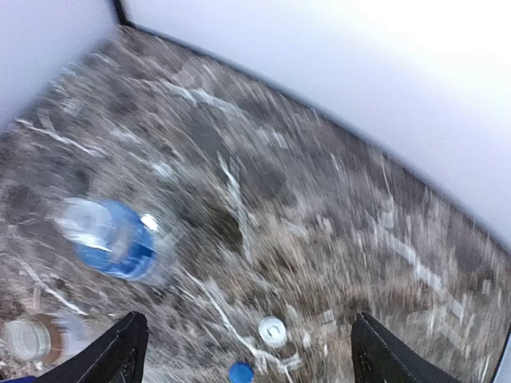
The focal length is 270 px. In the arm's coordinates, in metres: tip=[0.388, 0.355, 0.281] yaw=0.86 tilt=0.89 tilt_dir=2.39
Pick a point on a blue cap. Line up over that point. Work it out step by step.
Blue cap: at (240, 371)
Where the gripper would land: (239, 318)
Error right in the picture: about 0.002 m
Error up in the picture: about -0.073 m
Picture right, in the arm's axes = (cos(yaw), sin(yaw)) = (cos(0.86), sin(0.86)) = (0.652, 0.758)
Picture up, in the arm's axes = (-sin(yaw), cos(yaw)) = (-0.758, 0.652)
Move = error right * picture right + error up * picture up = 0.002 * (0.652, 0.758) + (-0.073) * (-0.758, 0.652) = (0.057, -0.046) m
New position = tip + move = (0.388, 0.355) + (0.057, -0.046) = (0.445, 0.309) m
Length of the move = sqrt(0.057^2 + (-0.046)^2) = 0.073 m
Already lined up (within 0.02 m)? 0.073 >= 0.02, so no
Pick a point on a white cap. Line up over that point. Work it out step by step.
White cap: at (272, 331)
Where the gripper would land: (239, 318)
Error right in the picture: about 0.045 m
Error up in the picture: about -0.018 m
Picture right, in the arm's axes = (cos(yaw), sin(yaw)) = (cos(0.86), sin(0.86)) = (0.652, 0.758)
Picture up, in the arm's axes = (-sin(yaw), cos(yaw)) = (-0.758, 0.652)
Move = error right * picture right + error up * picture up = 0.045 * (0.652, 0.758) + (-0.018) * (-0.758, 0.652) = (0.043, 0.022) m
New position = tip + move = (0.388, 0.355) + (0.043, 0.022) = (0.431, 0.377) m
Length of the move = sqrt(0.043^2 + 0.022^2) = 0.048 m
Already lined up (within 0.02 m)? 0.048 >= 0.02, so no
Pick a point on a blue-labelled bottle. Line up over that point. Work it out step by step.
Blue-labelled bottle: at (114, 242)
Where the gripper would land: (239, 318)
Error right in the picture: about -0.106 m
Error up in the picture: about 0.058 m
Picture right, in the arm's axes = (cos(yaw), sin(yaw)) = (cos(0.86), sin(0.86)) = (0.652, 0.758)
Picture up, in the arm's axes = (-sin(yaw), cos(yaw)) = (-0.758, 0.652)
Move = error right * picture right + error up * picture up = -0.106 * (0.652, 0.758) + 0.058 * (-0.758, 0.652) = (-0.113, -0.043) m
New position = tip + move = (0.388, 0.355) + (-0.113, -0.043) = (0.275, 0.312) m
Length of the move = sqrt((-0.113)^2 + (-0.043)^2) = 0.121 m
Already lined up (within 0.02 m)? 0.121 >= 0.02, so no
